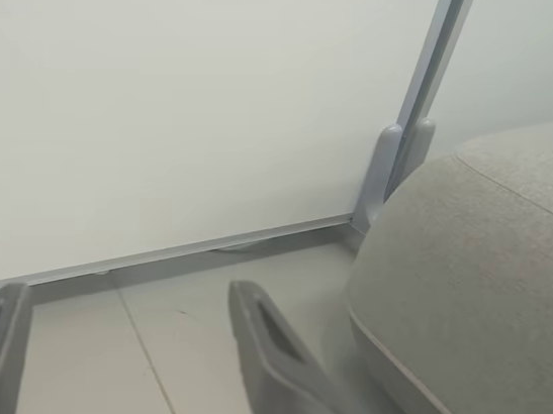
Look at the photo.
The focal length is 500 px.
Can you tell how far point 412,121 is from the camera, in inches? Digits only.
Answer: 36.2
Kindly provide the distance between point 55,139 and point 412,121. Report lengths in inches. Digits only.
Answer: 23.6
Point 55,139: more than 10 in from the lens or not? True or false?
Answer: True
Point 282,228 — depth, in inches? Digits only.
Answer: 34.9
